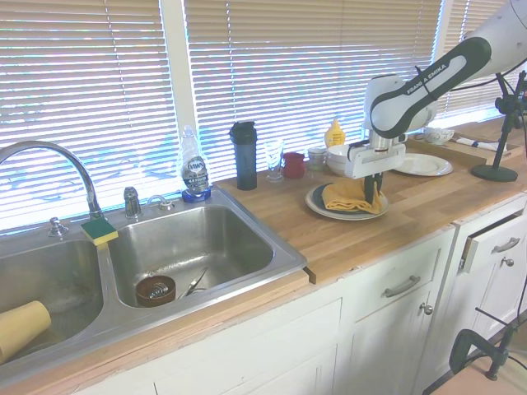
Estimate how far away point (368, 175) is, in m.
0.906
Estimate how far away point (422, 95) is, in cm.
65.1
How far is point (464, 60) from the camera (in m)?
0.591
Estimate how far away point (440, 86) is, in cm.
62.5
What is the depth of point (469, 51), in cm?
58.2
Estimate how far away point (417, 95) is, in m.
0.657
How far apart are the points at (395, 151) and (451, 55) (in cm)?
33.6
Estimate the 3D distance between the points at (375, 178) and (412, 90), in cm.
30.3
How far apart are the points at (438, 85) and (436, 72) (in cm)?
2.5
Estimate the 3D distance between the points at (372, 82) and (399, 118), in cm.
16.8
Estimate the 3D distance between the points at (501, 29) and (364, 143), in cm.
35.9
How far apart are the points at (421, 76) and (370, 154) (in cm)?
25.2
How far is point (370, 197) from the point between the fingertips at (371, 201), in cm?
2.0
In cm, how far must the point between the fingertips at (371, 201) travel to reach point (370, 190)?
4.3
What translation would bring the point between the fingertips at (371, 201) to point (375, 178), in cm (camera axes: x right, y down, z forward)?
-0.4, -6.3, -4.1
